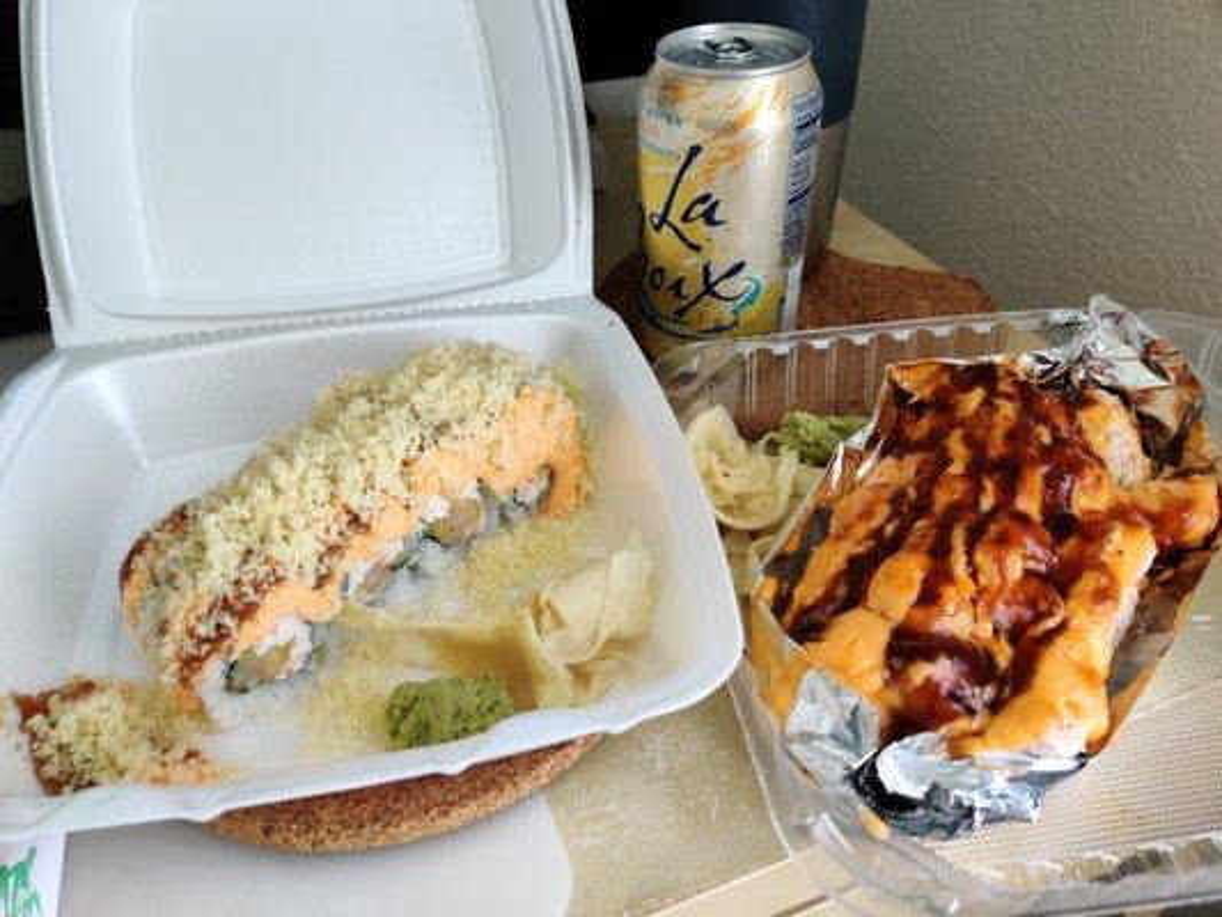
1. How far into the scene is the sushi roll at x=349, y=514, counting from the camera, in centimetres? Write numbers in words.
fifty-two centimetres
2. Camera distance of the lacroix can, in centimetres? Write numbers in words.
fifty-six centimetres
3. Estimate depth: the can top lid at x=732, y=49. Give it in centimetres. Write numbers in words.
fifty-seven centimetres
4. Tell me the distance between the camera and point x=436, y=223. Give it in centimetres. Write numbers in words.
sixty-one centimetres
5. How far does the camera sit from point x=1195, y=338, in centimetres? Write numbers in words.
fifty-eight centimetres
6. How far does point x=771, y=363 lie from the point of view of this shot, in centimetres? Write numbers in words.
fifty-nine centimetres
